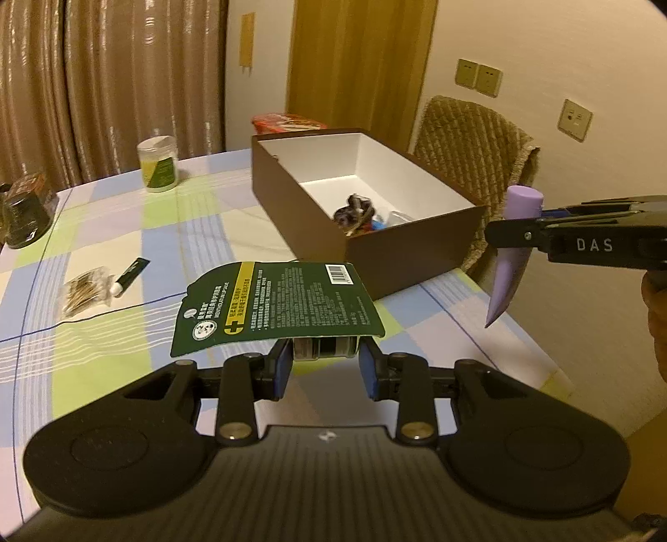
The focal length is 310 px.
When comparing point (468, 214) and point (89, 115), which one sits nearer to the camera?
point (468, 214)

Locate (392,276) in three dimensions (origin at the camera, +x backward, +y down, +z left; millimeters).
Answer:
(-386, 13, -82)

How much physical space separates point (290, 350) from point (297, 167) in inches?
20.82

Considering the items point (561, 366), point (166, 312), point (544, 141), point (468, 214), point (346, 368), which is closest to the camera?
point (346, 368)

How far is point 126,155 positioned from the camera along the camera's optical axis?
1.291 metres

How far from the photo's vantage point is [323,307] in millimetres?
160

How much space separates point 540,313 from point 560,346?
0.127 m

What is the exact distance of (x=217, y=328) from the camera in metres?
0.144

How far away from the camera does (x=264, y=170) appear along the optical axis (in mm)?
491

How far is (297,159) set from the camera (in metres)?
0.592

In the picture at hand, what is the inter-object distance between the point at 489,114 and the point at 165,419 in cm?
94.7

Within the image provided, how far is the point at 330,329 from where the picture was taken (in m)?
0.143

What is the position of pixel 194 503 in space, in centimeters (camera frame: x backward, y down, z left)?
(-3.8, 4.0, 2.3)

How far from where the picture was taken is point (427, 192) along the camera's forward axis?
1.660 feet

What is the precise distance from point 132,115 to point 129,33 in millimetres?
438

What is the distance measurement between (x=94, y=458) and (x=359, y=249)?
11.76 inches

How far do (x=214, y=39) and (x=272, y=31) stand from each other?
0.638m

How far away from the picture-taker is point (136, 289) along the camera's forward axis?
37.3cm

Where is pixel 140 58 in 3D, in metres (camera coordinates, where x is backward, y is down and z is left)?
(-1.024, -0.981, 0.882)

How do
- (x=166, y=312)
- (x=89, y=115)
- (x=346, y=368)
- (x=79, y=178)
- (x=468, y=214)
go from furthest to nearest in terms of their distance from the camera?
(x=79, y=178), (x=89, y=115), (x=468, y=214), (x=166, y=312), (x=346, y=368)

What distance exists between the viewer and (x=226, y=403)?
7.0 cm

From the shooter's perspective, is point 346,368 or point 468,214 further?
point 468,214

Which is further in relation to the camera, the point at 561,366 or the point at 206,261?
the point at 561,366
